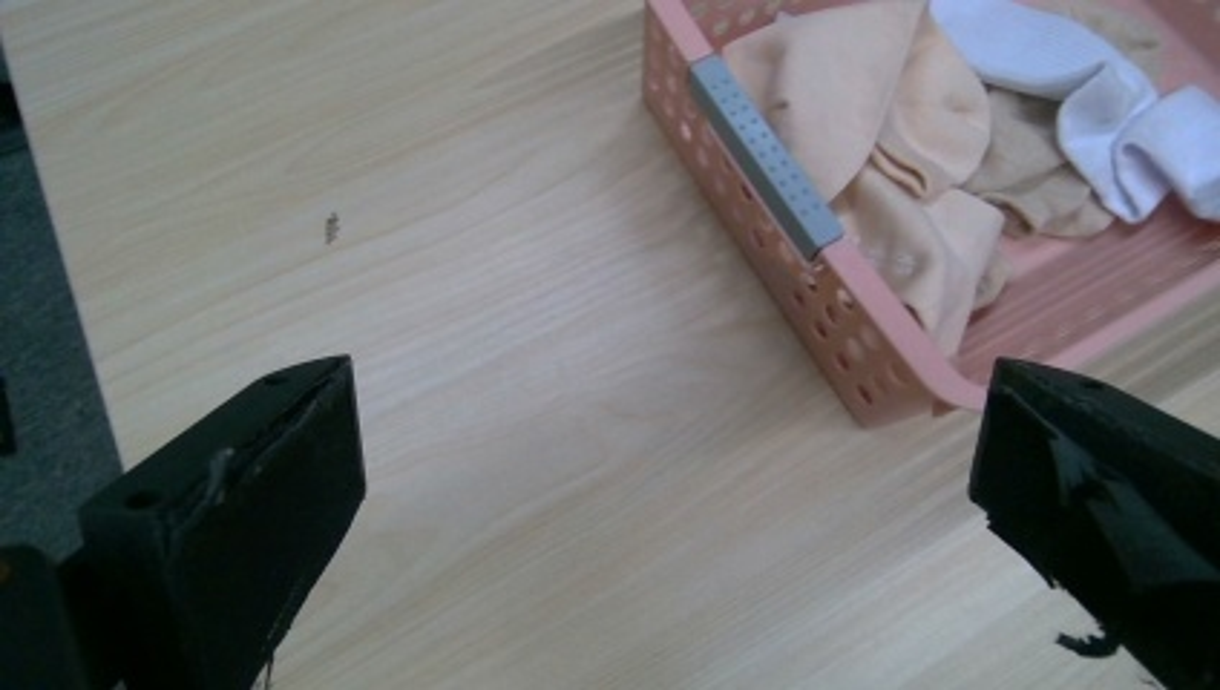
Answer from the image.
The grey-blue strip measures 14 millimetres across.
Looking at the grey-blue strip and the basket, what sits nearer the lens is the grey-blue strip.
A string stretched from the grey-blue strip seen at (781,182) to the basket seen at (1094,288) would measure 182 millimetres.
